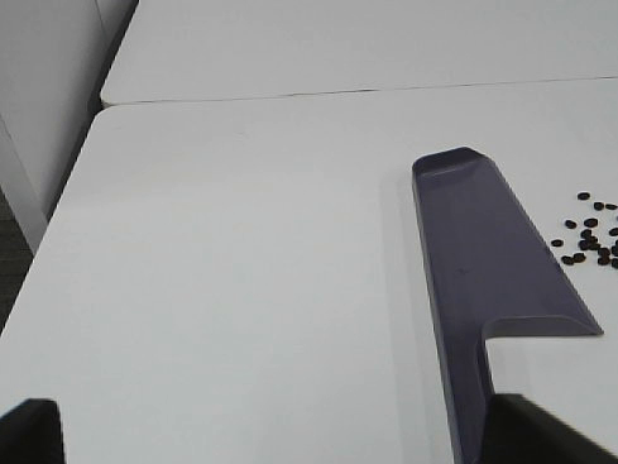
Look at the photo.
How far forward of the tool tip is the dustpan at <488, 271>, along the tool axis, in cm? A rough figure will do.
35cm
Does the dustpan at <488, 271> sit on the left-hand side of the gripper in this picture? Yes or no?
no
